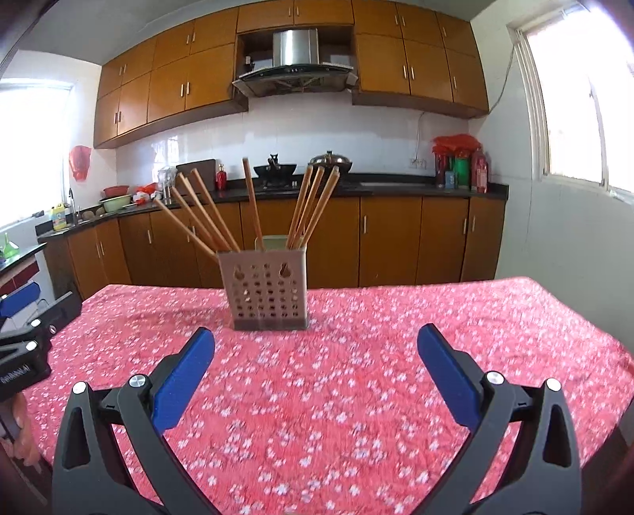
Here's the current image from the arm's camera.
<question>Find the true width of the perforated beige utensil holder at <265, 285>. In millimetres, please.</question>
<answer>Around 126 millimetres across.</answer>
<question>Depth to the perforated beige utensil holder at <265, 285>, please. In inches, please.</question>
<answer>14.1 inches, roughly.</answer>
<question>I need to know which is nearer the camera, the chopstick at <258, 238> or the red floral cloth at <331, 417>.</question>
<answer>The red floral cloth is closer.</answer>
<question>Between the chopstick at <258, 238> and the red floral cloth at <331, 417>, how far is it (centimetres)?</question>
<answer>Straight line: 28.5 centimetres.</answer>
